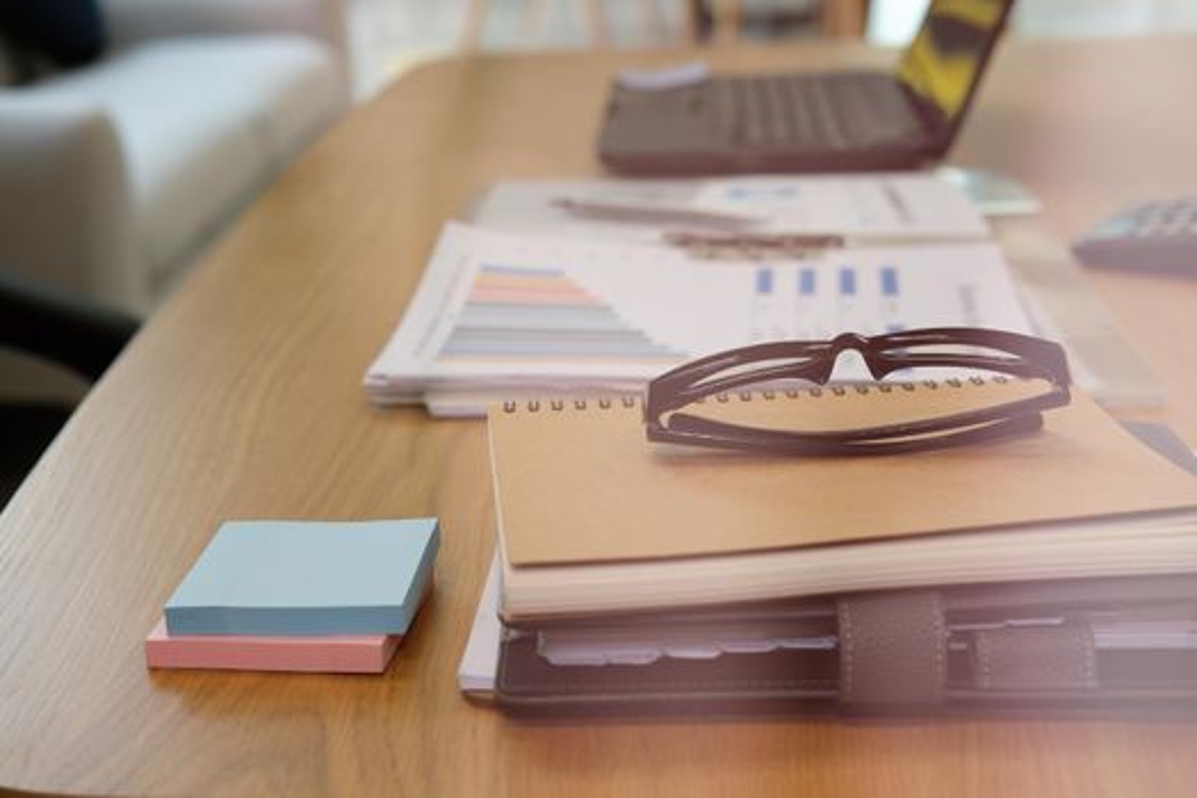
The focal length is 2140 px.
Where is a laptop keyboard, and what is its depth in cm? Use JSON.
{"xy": [810, 110], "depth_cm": 119.0}
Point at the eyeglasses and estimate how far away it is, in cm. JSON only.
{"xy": [883, 365], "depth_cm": 69.4}
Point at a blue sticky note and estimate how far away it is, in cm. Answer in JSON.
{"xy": [306, 577], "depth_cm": 67.0}
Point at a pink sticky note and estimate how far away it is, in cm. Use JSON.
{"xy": [272, 653], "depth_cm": 65.7}
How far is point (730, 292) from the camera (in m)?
0.889
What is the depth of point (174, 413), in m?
0.827
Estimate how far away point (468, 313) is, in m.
0.868
